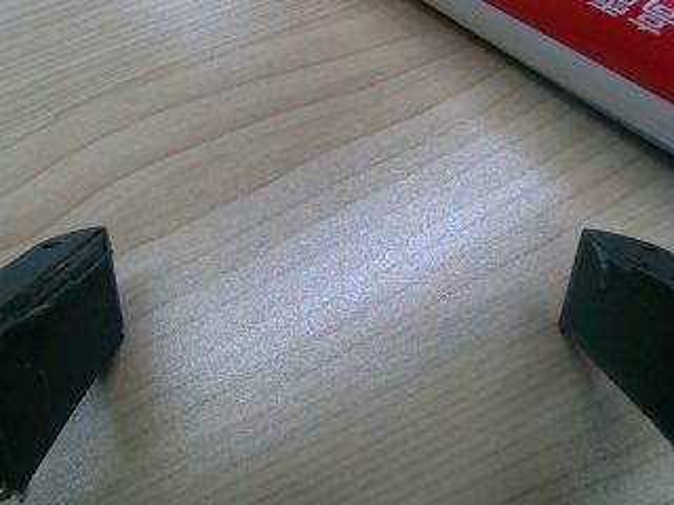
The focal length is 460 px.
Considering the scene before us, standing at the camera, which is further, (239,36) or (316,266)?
(239,36)

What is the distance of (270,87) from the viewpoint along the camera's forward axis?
12.4 cm

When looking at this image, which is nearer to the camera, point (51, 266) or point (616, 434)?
point (51, 266)

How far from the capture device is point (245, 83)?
12.4cm

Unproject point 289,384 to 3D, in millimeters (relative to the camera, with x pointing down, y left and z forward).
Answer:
(28, 10, 96)

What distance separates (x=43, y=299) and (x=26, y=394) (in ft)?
0.04

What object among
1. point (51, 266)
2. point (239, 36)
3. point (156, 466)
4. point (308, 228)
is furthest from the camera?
point (239, 36)

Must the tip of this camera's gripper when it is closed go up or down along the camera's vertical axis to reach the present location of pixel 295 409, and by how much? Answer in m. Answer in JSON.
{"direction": "down", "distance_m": 0.030}

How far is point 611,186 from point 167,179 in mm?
112

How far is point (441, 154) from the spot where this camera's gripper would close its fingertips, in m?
0.04

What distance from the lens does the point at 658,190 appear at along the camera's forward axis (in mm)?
120

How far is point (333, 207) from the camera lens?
0.367ft

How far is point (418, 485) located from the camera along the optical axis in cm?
9.0

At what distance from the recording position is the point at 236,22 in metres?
0.13

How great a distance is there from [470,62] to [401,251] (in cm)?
6.4

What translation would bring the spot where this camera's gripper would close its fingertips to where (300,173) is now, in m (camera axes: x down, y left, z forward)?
(-0.022, 0.013, 0.003)

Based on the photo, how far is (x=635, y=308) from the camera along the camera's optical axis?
0.234 ft

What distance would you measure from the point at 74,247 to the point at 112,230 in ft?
0.11

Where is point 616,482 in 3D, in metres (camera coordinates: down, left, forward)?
(0.046, -0.055, 0.093)

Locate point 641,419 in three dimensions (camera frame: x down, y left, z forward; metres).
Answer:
(0.035, -0.063, 0.098)

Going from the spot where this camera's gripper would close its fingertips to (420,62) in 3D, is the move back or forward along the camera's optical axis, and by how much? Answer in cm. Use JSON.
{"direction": "forward", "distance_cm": 1.9}

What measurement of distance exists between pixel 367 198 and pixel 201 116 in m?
0.05

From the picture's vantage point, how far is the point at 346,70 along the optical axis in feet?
0.42

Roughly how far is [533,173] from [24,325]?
0.11 meters

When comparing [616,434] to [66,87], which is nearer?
[616,434]

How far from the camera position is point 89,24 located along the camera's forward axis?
128mm

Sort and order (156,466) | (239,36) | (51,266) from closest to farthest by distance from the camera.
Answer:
1. (51,266)
2. (156,466)
3. (239,36)
